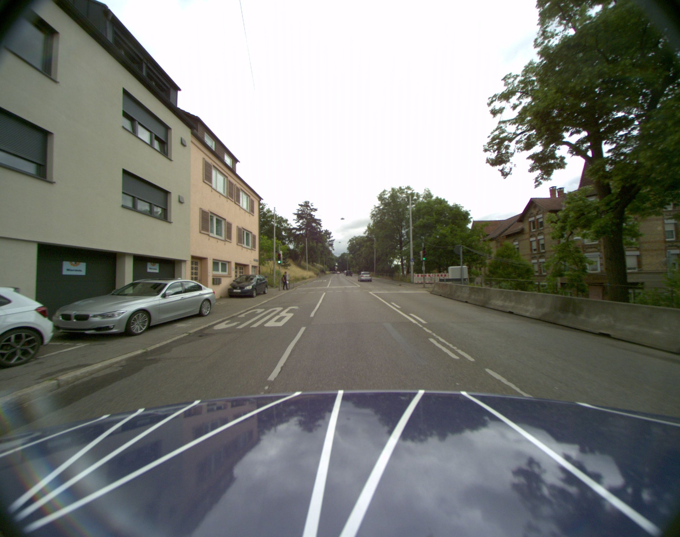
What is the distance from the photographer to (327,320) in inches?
324

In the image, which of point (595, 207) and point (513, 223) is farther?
point (513, 223)

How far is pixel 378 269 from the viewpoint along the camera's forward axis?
53522 mm

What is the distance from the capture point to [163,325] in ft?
23.1

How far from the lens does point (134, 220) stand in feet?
28.9

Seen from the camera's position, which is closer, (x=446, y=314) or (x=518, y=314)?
(x=518, y=314)

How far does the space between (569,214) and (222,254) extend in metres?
18.0

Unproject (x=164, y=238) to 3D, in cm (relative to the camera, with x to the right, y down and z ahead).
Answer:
(-756, -141, 1019)

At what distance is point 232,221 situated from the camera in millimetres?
16488

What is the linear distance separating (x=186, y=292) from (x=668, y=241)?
43222 mm

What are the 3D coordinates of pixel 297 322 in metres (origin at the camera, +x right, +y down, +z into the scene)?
(-1.52, 1.76, 8.20)

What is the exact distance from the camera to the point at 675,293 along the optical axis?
9674 mm

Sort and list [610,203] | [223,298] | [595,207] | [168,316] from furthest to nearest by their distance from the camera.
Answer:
1. [223,298]
2. [595,207]
3. [610,203]
4. [168,316]

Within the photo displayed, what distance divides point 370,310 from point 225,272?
10.4 meters

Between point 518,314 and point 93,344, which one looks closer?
point 93,344

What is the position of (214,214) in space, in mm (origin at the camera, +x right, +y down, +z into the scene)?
(-7600, -3424, 14353)

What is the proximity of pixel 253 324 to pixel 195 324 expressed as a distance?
6.66ft

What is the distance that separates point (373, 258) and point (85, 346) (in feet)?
176

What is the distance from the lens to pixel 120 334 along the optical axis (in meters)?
5.78

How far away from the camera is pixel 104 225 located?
25.3 ft

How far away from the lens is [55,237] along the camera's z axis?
642cm

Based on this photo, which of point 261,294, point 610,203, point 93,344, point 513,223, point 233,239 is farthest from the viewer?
point 513,223

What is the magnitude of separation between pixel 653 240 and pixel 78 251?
1747 inches
